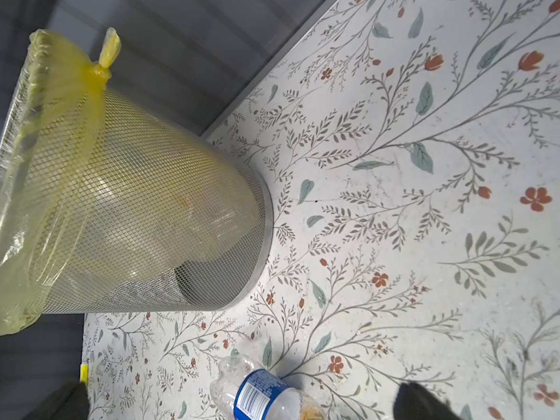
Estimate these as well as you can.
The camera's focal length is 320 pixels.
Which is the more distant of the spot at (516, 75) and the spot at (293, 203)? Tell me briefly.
The spot at (293, 203), it's more distant.
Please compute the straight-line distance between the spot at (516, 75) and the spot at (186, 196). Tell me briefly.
Just about 30.0 cm.
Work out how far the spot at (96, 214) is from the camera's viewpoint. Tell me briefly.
Its depth is about 24.0 cm.
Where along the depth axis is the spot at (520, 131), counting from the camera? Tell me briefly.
27.1 cm or so.
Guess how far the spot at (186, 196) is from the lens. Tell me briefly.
The spot at (186, 196) sits about 31.4 cm away.
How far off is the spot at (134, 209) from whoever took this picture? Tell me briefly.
Estimated at 26.7 cm.
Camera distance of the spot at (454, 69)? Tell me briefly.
Estimated at 31.7 cm.
